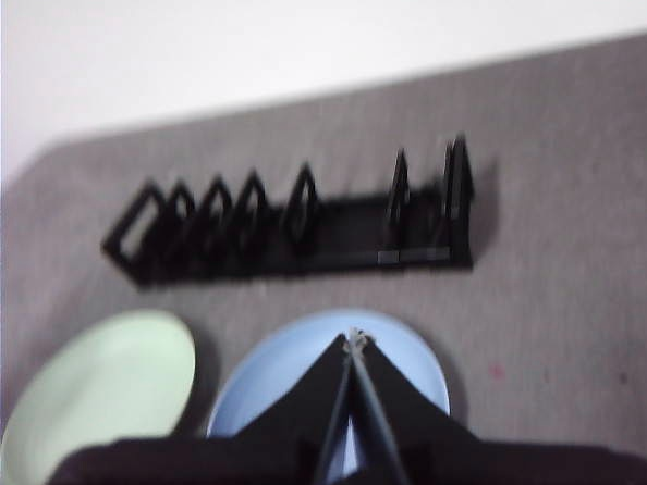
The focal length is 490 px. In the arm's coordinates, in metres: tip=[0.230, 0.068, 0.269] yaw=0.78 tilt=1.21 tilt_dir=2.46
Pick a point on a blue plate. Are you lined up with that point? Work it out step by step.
Blue plate: at (284, 356)
Where the gripper would land if it went straight down: below the image
Gap right in the image ≈ -0.135 m
Gap up in the image ≈ 0.185 m
Image right, in the arm's axes = (cos(yaw), sin(yaw)) = (cos(0.78), sin(0.78)) = (0.711, 0.703)
Image up, in the arm's axes = (-sin(yaw), cos(yaw)) = (-0.703, 0.711)
Move = gap right × image right + gap up × image up = -0.135 × (0.711, 0.703) + 0.185 × (-0.703, 0.711) = (-0.226, 0.037) m
Goal = tip + move = (0.230, 0.068) + (-0.226, 0.037) = (0.004, 0.105) m
Distance to move = √((-0.226)² + 0.037²) = 0.229 m
Lined up (within 0.02 m)? 0.229 ≥ 0.02, so no
